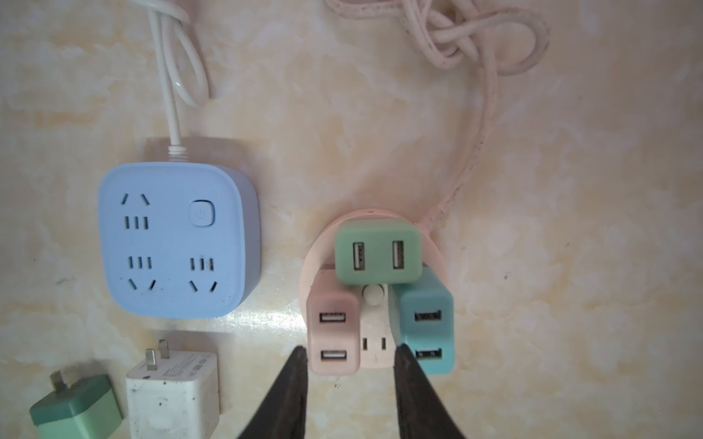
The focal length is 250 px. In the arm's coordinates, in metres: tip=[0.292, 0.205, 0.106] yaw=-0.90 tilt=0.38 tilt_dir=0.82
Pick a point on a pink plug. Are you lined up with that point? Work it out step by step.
Pink plug: at (332, 323)
Spot straight below the gripper: (349, 328)
Error right in the image ~ -0.009 m
Error up in the image ~ 0.002 m
Image right, in the arm's axes = (cos(yaw), sin(yaw)) = (cos(-0.90), sin(-0.90)) = (0.622, -0.783)
Image up, in the arm's axes = (-sin(yaw), cos(yaw)) = (0.783, 0.622)
Move = error right * image right + error up * image up = -0.009 * (0.622, -0.783) + 0.002 * (0.783, 0.622) = (-0.004, 0.008) m
Goal = tip + move = (0.292, 0.205) + (-0.004, 0.008) = (0.288, 0.213) m
Length of the move = sqrt((-0.004)**2 + 0.008**2) = 0.009 m
Lined up (within 0.02 m)? 0.009 < 0.02, so yes
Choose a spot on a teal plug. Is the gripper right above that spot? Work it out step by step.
Teal plug: at (427, 323)
Spot straight below the gripper: (349, 328)
Error right in the image ~ 0.037 m
Error up in the image ~ 0.003 m
Image right, in the arm's axes = (cos(yaw), sin(yaw)) = (cos(-0.90), sin(-0.90)) = (0.622, -0.783)
Image up, in the arm's axes = (-sin(yaw), cos(yaw)) = (0.783, 0.622)
Move = error right * image right + error up * image up = 0.037 * (0.622, -0.783) + 0.003 * (0.783, 0.622) = (0.025, -0.027) m
Goal = tip + move = (0.292, 0.205) + (0.025, -0.027) = (0.317, 0.178) m
Length of the move = sqrt(0.025**2 + (-0.027)**2) = 0.037 m
Lined up (within 0.02 m)? 0.037 >= 0.02, so no
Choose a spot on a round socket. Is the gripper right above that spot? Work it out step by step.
Round socket: at (376, 357)
Spot straight below the gripper: (349, 328)
Error right in the image ~ 0.015 m
Error up in the image ~ -0.042 m
Image right, in the arm's axes = (cos(yaw), sin(yaw)) = (cos(-0.90), sin(-0.90)) = (0.622, -0.783)
Image up, in the arm's axes = (-sin(yaw), cos(yaw)) = (0.783, 0.622)
Move = error right * image right + error up * image up = 0.015 * (0.622, -0.783) + (-0.042) * (0.783, 0.622) = (-0.024, -0.038) m
Goal = tip + move = (0.292, 0.205) + (-0.024, -0.038) = (0.268, 0.167) m
Length of the move = sqrt((-0.024)**2 + (-0.038)**2) = 0.045 m
Lined up (within 0.02 m)? 0.045 >= 0.02, so no
